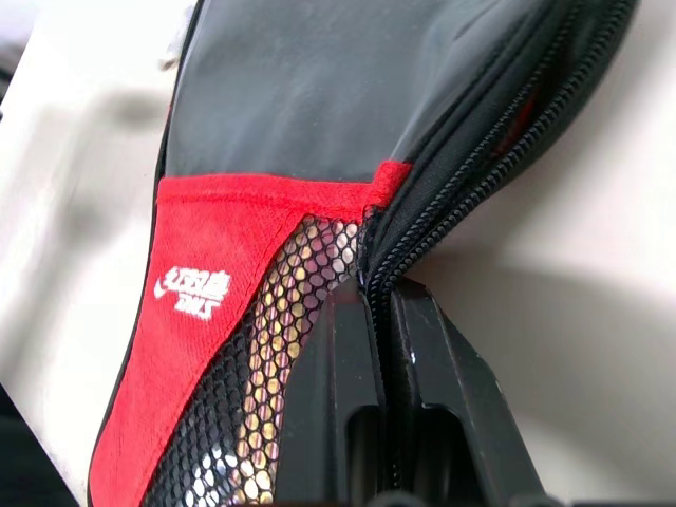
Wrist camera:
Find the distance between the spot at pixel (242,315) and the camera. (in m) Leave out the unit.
0.118
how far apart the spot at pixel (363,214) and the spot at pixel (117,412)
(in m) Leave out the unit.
0.139
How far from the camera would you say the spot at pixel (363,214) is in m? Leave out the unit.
0.095
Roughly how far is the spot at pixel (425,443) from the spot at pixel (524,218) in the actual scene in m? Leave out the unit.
0.063
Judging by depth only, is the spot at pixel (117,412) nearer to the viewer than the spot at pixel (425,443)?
no
